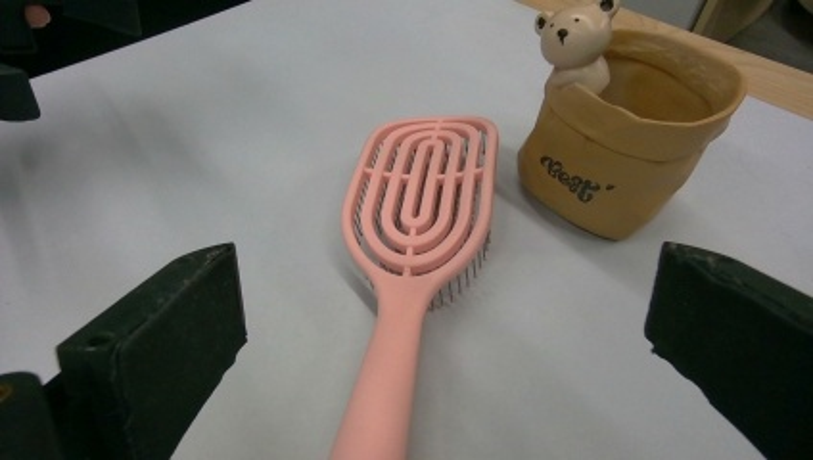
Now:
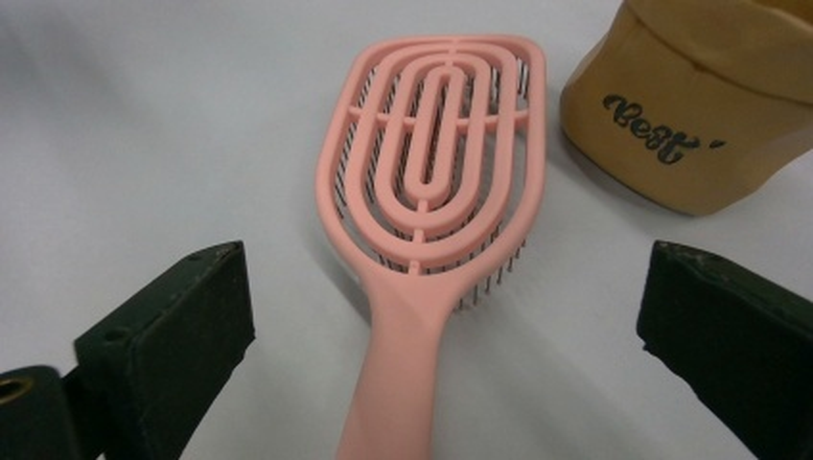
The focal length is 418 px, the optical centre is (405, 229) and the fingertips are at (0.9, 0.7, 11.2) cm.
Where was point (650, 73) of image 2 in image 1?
[563, 142]
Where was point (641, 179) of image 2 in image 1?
[571, 213]
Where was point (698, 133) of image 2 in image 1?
[597, 180]
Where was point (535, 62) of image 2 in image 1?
[491, 134]
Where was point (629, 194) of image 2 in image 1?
[567, 225]
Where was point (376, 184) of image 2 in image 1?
[382, 219]
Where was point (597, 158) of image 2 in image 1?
[542, 199]
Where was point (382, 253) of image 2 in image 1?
[385, 263]
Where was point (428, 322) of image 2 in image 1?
[416, 308]
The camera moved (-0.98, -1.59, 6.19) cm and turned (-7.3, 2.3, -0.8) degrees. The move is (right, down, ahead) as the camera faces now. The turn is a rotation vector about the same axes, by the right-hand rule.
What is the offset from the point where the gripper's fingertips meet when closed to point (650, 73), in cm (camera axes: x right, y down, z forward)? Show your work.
In image 1: (563, 142)
Lens distortion: small
Corrected for the turn = (563, 142) rotated by (7.3, -2.3, 0.8) degrees = (551, 89)
Disparity in x = 551 - 650 = -99 px
Pixels from centre = 551 - 405 = 146 px
Depth = (focal length * move right - pixels from centre * move ahead) / disparity = (418 * (-0.98) - 146 * 6.19) / (-99) = (-409.64 - 903.74) / (-99) = -1313.38 / (-99) = 13.3 cm
Right of the camera = (x - centre x) * depth / focal length = (650 - 405) * 13.3 / 418 = 7.8 cm
Down from the camera = (y - centre y) * depth / focal length = (73 - 229) * 13.3 / 418 = -5.0 cm
Offset = (right, down, depth) - fingertips = (7.8, -5.0, 13.3) - (0.9, 0.7, 11.2) = (6.9, -5.7, 2.1) cm
Would the fingertips close on that exact spot? no
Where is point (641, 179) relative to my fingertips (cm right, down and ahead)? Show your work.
In image 1: (571, 213)
Lens distortion: small
Corrected for the turn = (571, 213) rotated by (7.3, -2.3, 0.8) degrees = (554, 162)
Disparity in x = 554 - 641 = -87 px
Pixels from centre = 554 - 405 = 149 px
Depth = (focal length * move right - pixels from centre * move ahead) / disparity = (418 * (-0.98) - 149 * 6.19) / (-87) = (-409.64 - 922.31) / (-87) = -1331.95 / (-87) = 15.3 cm
Right of the camera = (x - centre x) * depth / focal length = (641 - 405) * 15.3 / 418 = 8.6 cm
Down from the camera = (y - centre y) * depth / focal length = (179 - 229) * 15.3 / 418 = -1.8 cm
Offset = (right, down, depth) - fingertips = (8.6, -1.8, 15.3) - (0.9, 0.7, 11.2) = (7.7, -2.5, 4.1) cm
Would the fingertips close on that exact spot? no
